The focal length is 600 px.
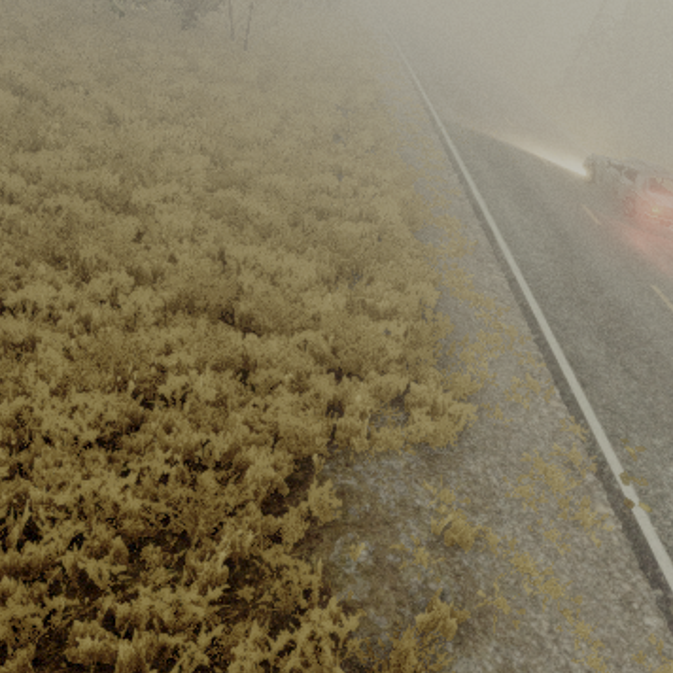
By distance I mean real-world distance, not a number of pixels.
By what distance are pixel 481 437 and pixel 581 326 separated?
4315 mm

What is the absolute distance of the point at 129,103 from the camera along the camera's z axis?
46.6 feet

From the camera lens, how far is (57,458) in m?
5.72

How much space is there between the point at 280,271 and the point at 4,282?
12.0 ft

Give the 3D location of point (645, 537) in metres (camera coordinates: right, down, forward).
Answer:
(3.58, 2.33, 6.62)

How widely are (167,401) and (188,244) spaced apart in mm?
3280

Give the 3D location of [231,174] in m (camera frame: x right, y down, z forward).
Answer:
(-1.94, -3.05, 11.85)

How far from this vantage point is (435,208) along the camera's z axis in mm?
14510

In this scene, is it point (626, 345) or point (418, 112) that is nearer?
point (626, 345)

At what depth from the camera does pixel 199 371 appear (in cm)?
735

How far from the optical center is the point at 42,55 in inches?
608

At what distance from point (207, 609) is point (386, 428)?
2.96 metres

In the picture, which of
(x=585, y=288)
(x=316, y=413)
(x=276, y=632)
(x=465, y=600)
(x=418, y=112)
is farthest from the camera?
(x=418, y=112)

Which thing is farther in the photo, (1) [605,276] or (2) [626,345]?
(1) [605,276]

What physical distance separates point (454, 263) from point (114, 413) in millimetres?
7603

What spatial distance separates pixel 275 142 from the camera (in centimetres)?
1474

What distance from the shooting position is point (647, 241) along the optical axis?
1635 cm

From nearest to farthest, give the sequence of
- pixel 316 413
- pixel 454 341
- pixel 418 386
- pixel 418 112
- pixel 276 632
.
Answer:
pixel 276 632 → pixel 316 413 → pixel 418 386 → pixel 454 341 → pixel 418 112

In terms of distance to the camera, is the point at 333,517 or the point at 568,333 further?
the point at 568,333

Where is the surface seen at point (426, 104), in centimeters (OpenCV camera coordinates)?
(364, -909, 2404)
